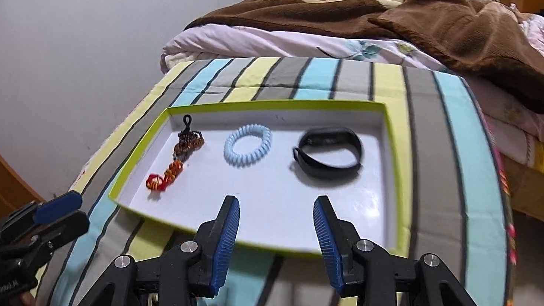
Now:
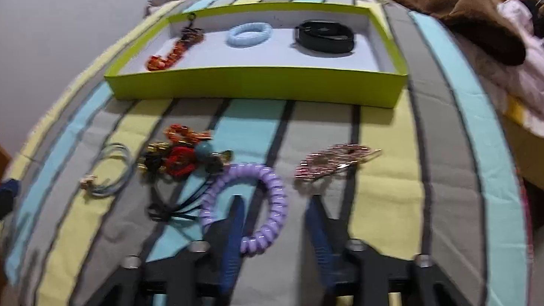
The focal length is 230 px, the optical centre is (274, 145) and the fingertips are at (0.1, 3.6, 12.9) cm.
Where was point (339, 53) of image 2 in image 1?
[342, 179]
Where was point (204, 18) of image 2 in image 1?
[203, 114]
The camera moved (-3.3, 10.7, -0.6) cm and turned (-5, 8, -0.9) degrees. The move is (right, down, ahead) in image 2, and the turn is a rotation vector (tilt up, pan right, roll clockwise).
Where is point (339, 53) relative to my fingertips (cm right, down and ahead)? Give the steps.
In image 1: (342, 179)
Lens distortion: too large to triangulate
Depth ≈ 21.4 cm
Right of the camera ≈ 6.6 cm
Down from the camera ≈ -9.4 cm
From the fingertips = (right, down, depth) − fingertips = (6.6, -9.4, 21.4) − (0.1, 3.6, 12.9) = (6.5, -13.0, 8.5) cm
Between the fingers? no
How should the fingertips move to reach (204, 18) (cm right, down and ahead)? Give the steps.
In image 1: (203, 114)
Lens distortion: too large to triangulate
Depth ≈ 26.7 cm
Right of the camera ≈ -9.6 cm
Down from the camera ≈ -17.3 cm
From the fingertips = (right, down, depth) − fingertips = (-9.6, -17.3, 26.7) − (0.1, 3.6, 12.9) = (-9.7, -20.9, 13.8) cm
Between the fingers? no
